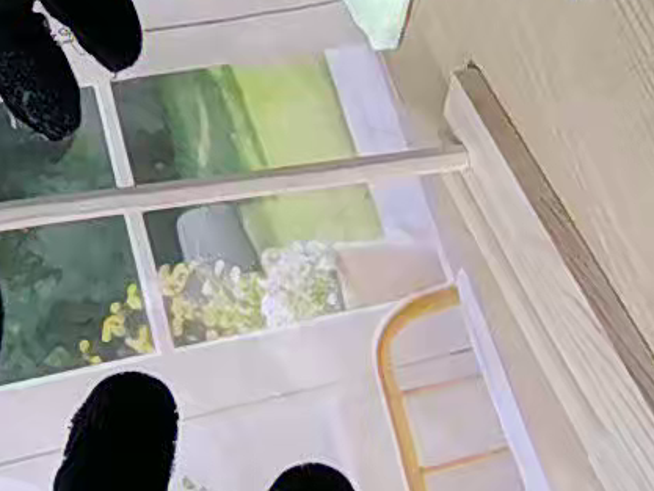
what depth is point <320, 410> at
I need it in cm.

61.6 cm

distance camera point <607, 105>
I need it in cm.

37.3 cm

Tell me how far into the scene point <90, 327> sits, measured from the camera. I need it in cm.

57.5 cm

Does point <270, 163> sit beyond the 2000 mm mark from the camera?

no

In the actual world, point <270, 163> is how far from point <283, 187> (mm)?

163 mm

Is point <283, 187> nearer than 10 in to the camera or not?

no

